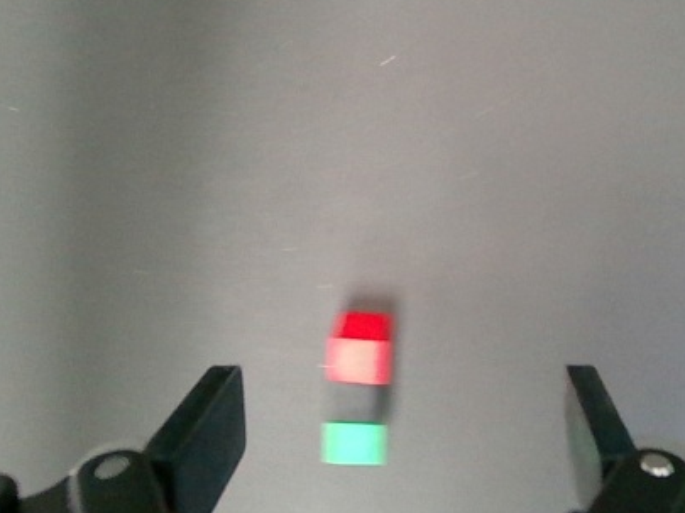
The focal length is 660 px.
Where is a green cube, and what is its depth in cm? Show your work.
Pixel: (356, 442)
Opposite edges: (322, 444), (386, 444)
Apparent span = 386 − 322 = 64 px
Real span ≈ 4.8 cm
Distance from the camera = focal length × real span ÷ apparent span = 660 × 4.8 ÷ 64 = 49.5 cm
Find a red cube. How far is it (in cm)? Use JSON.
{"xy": [362, 347], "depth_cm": 43.9}
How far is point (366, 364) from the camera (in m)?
0.446
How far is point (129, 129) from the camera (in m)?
0.423
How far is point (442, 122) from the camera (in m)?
0.426
